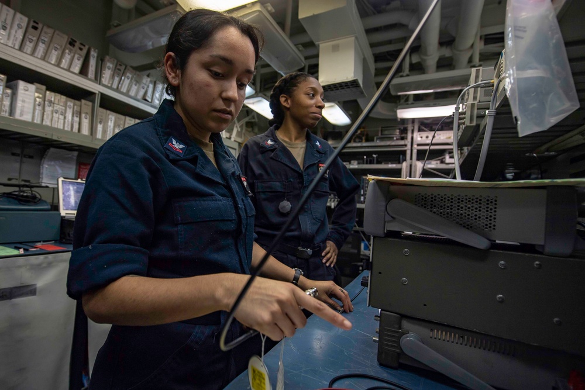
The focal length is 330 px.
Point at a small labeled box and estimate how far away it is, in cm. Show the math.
Position in the image: (39, 103)
Edges: (37, 123), (40, 84)
Size in the image = √((40 - 37)² + (123 - 84)²) = 39 px
Physical size ≈ 17.0 cm
Depth = focal length × physical size / size in the image = 330 × 17.0 / 39 = 143.8 cm
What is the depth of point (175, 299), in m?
0.465
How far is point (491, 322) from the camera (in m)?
0.550
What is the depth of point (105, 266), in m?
0.470
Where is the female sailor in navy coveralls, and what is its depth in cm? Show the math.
Position in the image: (292, 177)
Edges: (283, 77), (313, 279)
Size in the image = √((313 - 283)² + (279 - 77)²) = 204 px
Physical size ≈ 77.1 cm
Depth = focal length × physical size / size in the image = 330 × 77.1 / 204 = 124.7 cm
